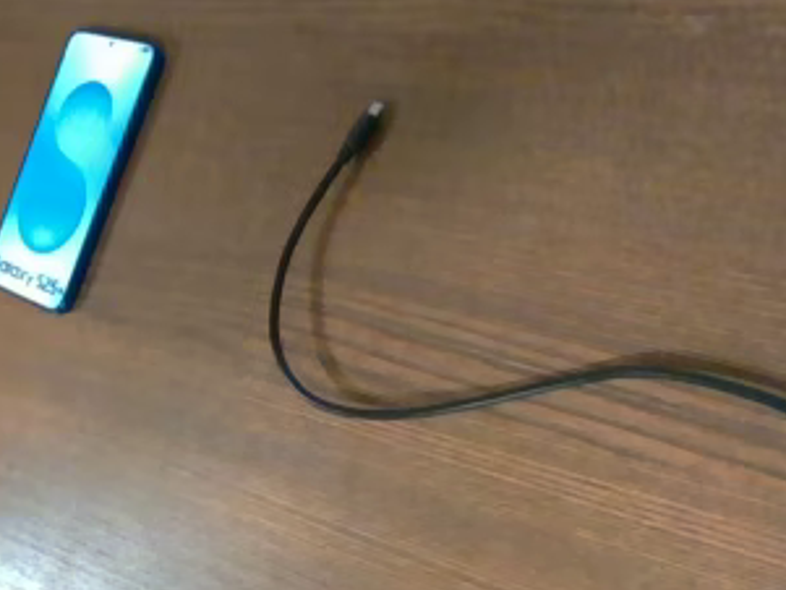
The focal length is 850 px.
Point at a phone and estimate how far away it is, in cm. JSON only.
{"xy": [103, 87], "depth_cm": 48.7}
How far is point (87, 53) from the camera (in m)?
0.498
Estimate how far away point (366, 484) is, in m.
0.381
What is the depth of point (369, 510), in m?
0.379
